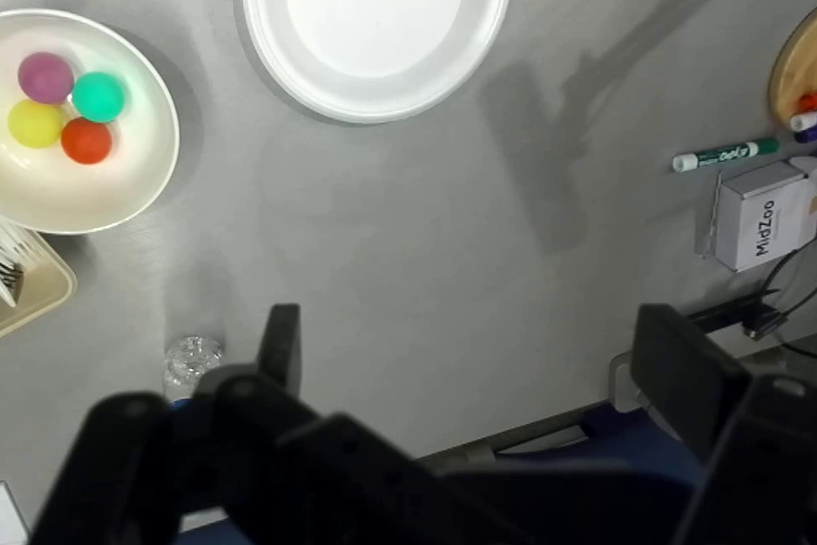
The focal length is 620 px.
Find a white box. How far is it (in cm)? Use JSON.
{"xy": [768, 215], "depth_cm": 68.6}
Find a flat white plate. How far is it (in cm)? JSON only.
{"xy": [375, 8], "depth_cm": 52.7}
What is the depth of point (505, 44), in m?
0.567
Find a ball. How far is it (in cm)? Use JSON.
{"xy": [45, 77], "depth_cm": 46.9}
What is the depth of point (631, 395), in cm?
84.2
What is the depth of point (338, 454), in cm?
9.0
